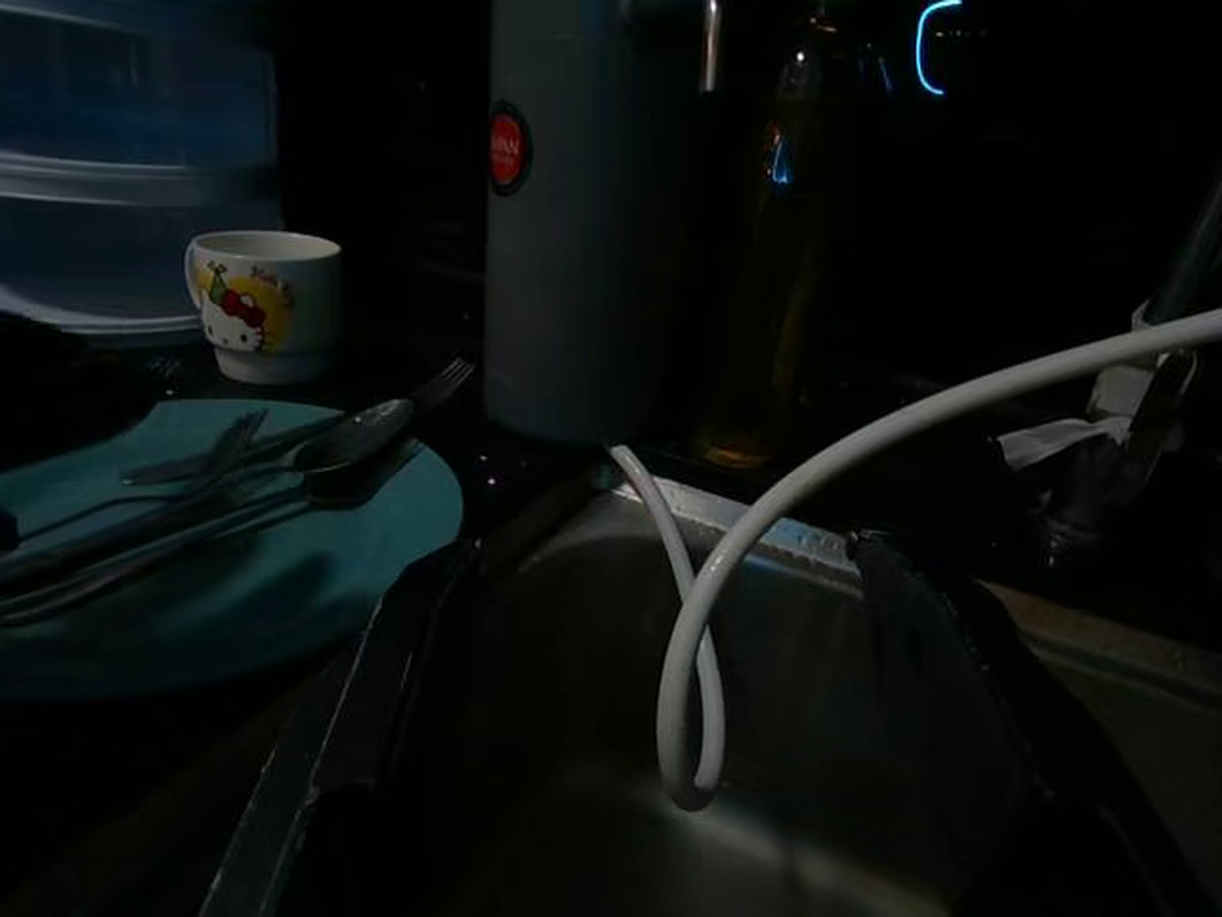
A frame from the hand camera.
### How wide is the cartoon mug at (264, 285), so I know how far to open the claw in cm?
8.0 centimeters

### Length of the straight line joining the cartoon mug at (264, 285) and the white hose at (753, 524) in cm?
32.2 centimeters

